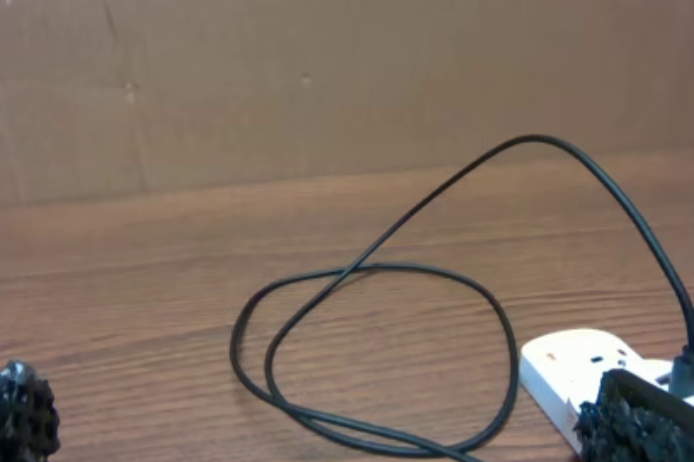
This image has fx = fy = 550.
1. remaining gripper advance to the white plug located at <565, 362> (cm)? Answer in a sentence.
Counting only the direction the gripper points, the white plug located at <565, 362> is ahead of the jaw tips by 17.5 centimetres.
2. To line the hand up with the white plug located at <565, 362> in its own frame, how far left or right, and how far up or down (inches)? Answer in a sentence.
In the gripper's frame, pointing the fingers straight at the white plug located at <565, 362> calls for a shift of 5.3 inches to the right and 5.9 inches down.
